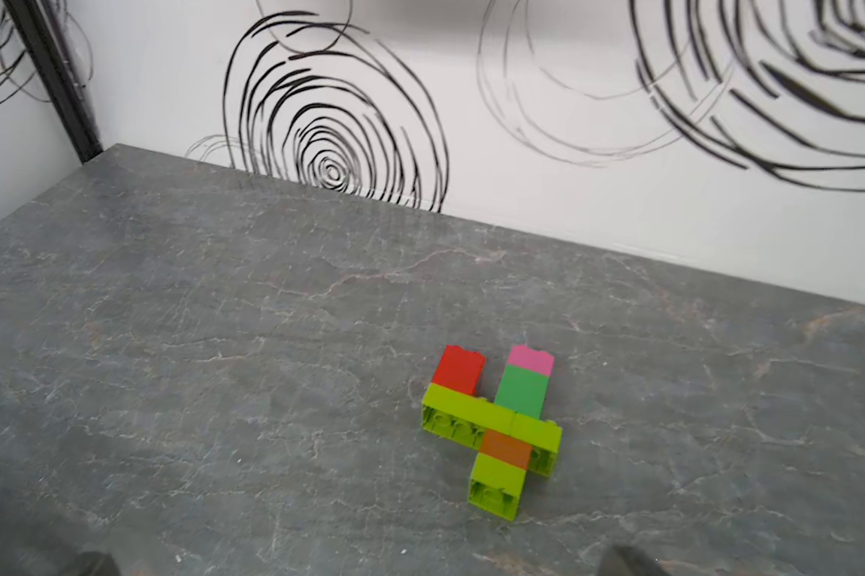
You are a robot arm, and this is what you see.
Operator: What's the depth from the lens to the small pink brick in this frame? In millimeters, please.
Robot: Depth: 388 mm.
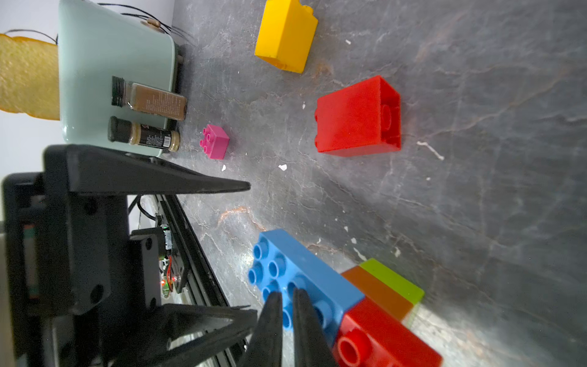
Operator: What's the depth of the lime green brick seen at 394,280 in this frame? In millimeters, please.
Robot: Depth: 115 mm.
